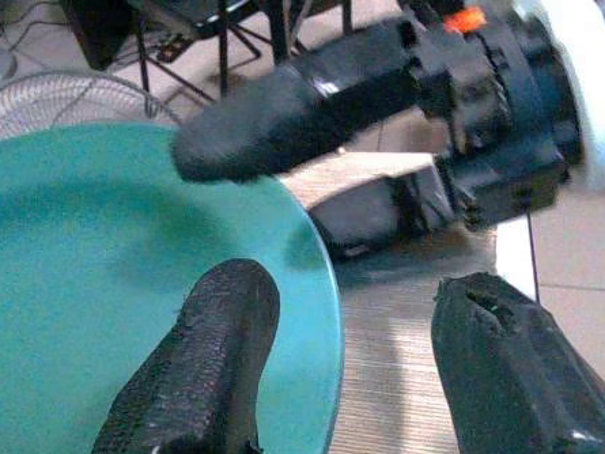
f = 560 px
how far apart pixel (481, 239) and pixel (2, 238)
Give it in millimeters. 185
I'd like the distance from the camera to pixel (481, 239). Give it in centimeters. 21.9
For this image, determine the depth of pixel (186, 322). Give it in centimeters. 7.6
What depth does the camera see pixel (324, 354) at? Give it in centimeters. 15.2
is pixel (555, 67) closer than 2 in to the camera no
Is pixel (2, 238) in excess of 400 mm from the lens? no
